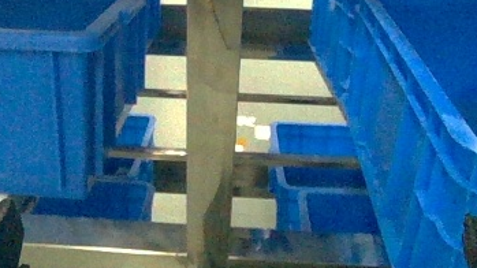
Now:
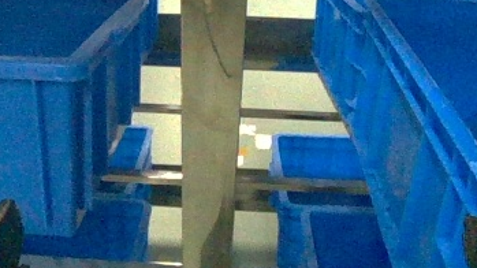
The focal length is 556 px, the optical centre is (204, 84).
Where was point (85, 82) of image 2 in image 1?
[97, 55]
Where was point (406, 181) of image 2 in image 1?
[392, 145]
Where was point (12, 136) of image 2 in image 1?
[30, 104]
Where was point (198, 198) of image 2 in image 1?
[201, 157]
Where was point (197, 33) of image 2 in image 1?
[201, 2]
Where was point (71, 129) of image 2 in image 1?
[85, 98]
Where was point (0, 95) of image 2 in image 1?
[20, 65]
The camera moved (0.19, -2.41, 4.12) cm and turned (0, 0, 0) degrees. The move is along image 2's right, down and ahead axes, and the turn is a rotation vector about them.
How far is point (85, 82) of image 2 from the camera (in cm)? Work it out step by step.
Same point in image 1: (97, 55)
Lens distortion: small
Corrected for the turn = (97, 55) rotated by (0, 0, 0) degrees = (97, 55)
Parallax in y = 55 − 82 = -27 px
Pixels from centre = 55 − 84 = -29 px
Depth = (focal length × move down − pixels from centre × move ahead) / parallax = (556 × (-2.41) − (-29) × 4.12) / (-27) = (-1339.96 − (-119.48)) / (-27) = -1220.48 / (-27) = 45.2 cm
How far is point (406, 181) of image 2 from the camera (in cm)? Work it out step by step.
Same point in image 1: (392, 145)
Lens distortion: small
Corrected for the turn = (392, 145) rotated by (0, 0, 0) degrees = (392, 145)
Parallax in y = 145 − 181 = -36 px
Pixels from centre = 145 − 84 = 61 px
Depth = (focal length × move down − pixels from centre × move ahead) / parallax = (556 × (-2.41) − 61 × 4.12) / (-36) = (-1339.96 − 251.32) / (-36) = -1591.28 / (-36) = 44.2 cm
